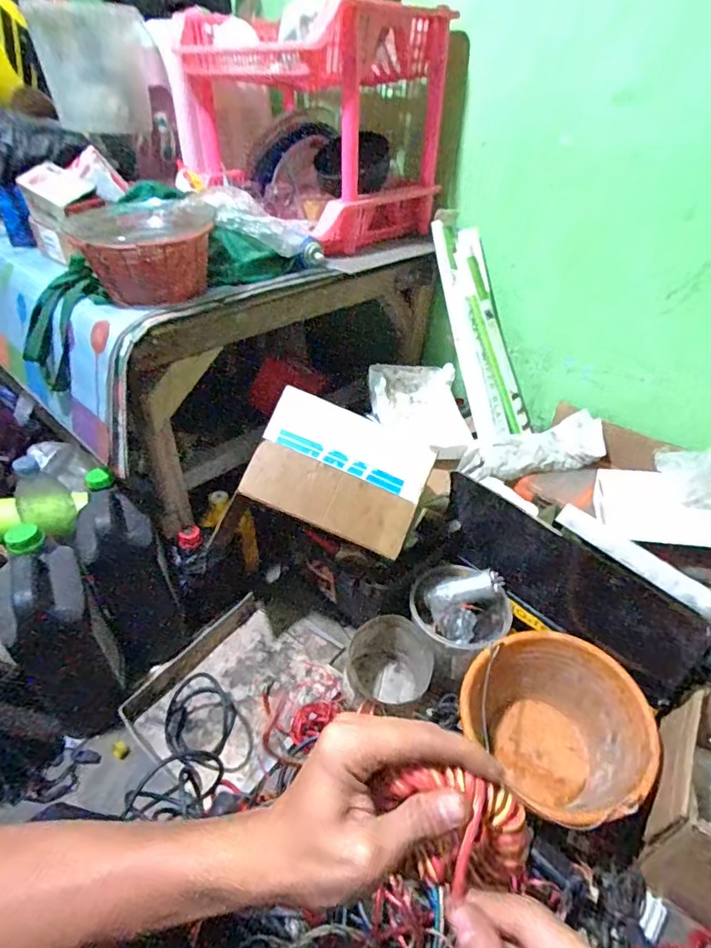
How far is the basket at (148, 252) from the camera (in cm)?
74.8
